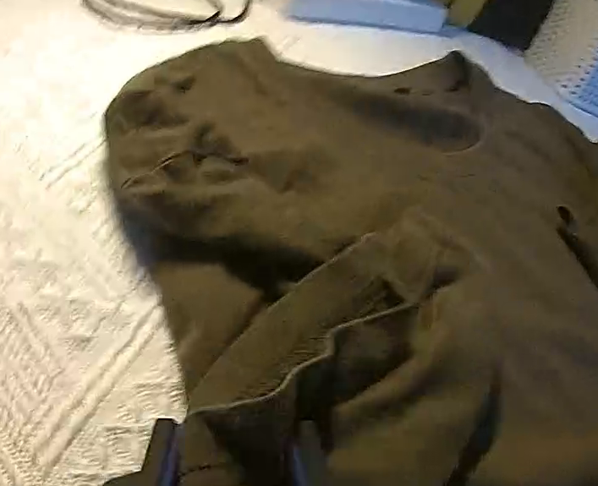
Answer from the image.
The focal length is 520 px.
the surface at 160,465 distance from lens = 0.094 m
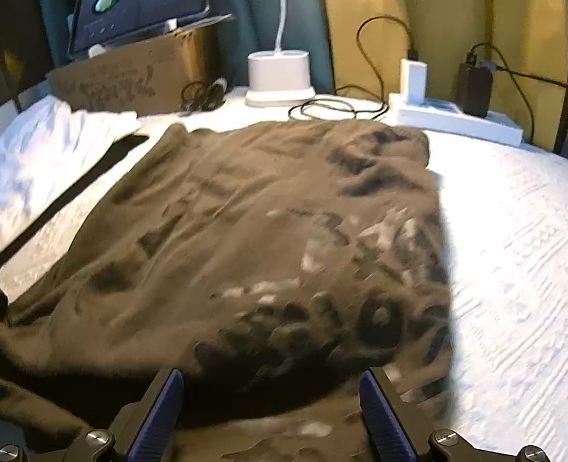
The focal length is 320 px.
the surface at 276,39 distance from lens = 0.452 m
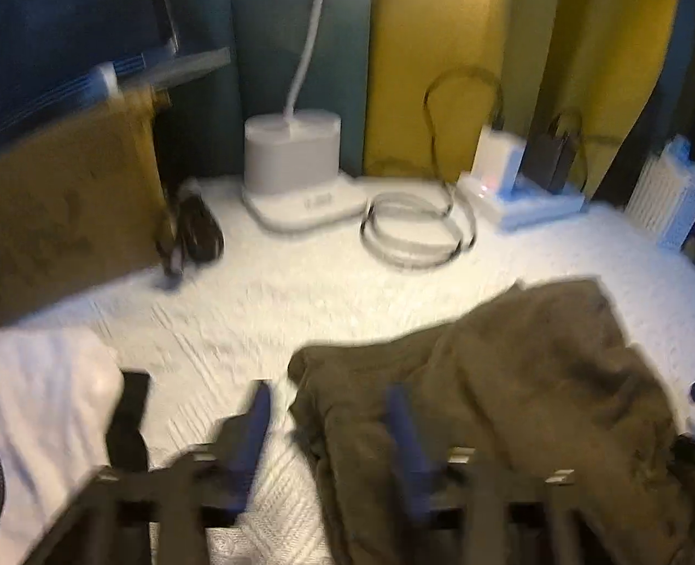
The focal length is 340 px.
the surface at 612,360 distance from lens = 0.169 m
